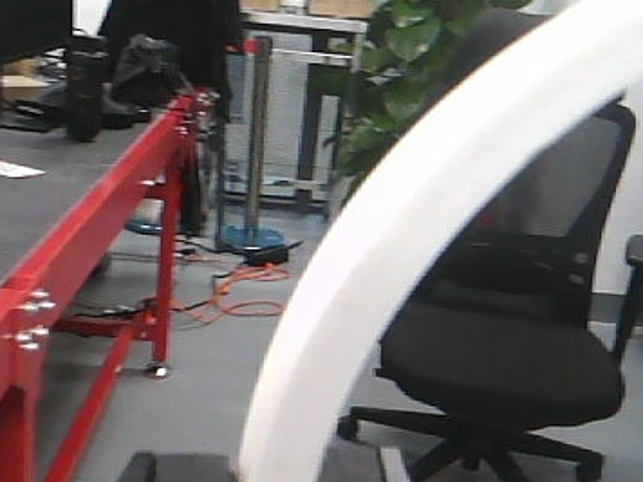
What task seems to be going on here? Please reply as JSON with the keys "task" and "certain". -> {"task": "possibly holding or moving a curved white object", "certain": false}
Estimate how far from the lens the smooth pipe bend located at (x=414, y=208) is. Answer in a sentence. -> It's 8 centimeters away.
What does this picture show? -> A curved white object arcs across the foreground of a room with a red-framed workbench, a black office chair, a leafy green plant and an orange cable on the grey floor.
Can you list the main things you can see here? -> Red-framed table, office chair, plant, orange cable, curved white object
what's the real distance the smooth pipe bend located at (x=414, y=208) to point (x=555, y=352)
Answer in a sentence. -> I get 198 centimeters.
